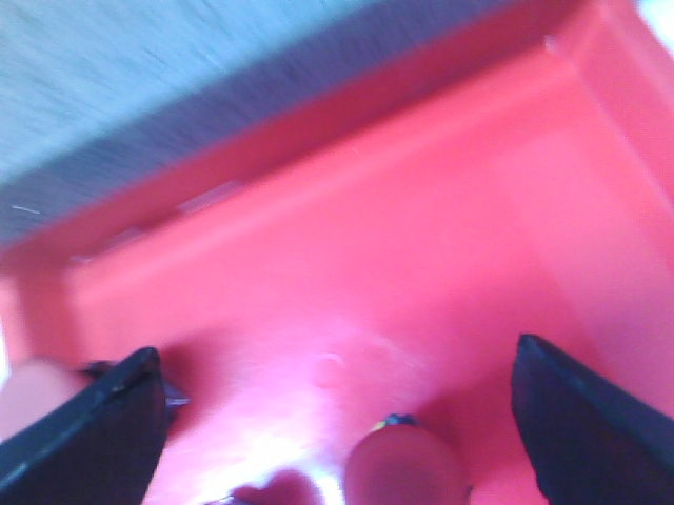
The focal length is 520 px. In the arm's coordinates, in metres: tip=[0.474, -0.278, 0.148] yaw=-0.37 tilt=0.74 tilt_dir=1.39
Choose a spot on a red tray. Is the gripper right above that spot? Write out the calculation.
Red tray: at (356, 288)
Going straight down, the gripper lands at: (395, 410)
Offset right in the picture ≈ -0.015 m
Offset up in the picture ≈ 0.055 m
Picture right, in the arm's axes = (cos(yaw), sin(yaw)) = (cos(-0.37), sin(-0.37)) = (0.932, -0.362)
Picture up, in the arm's axes = (-sin(yaw), cos(yaw)) = (0.362, 0.932)
Move = offset right · picture right + offset up · picture up = -0.015 · (0.932, -0.362) + 0.055 · (0.362, 0.932) = (0.006, 0.057) m
Goal = tip + move = (0.474, -0.278) + (0.006, 0.057) = (0.480, -0.221) m
Length of the move = √(0.006² + 0.057²) = 0.057 m
Lined up (within 0.02 m)? 0.057 ≥ 0.02, so no
